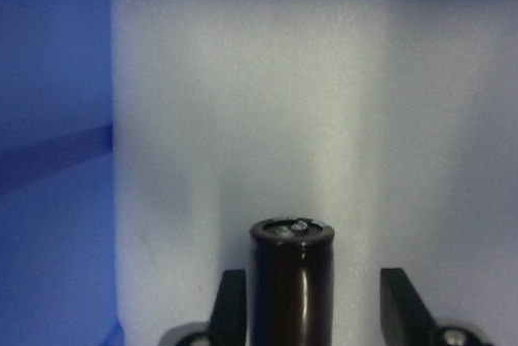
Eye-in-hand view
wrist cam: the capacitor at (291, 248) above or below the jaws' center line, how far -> 1.6 cm up
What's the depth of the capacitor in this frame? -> ~16.0 cm
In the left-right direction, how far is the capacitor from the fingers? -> 0.7 cm to the left
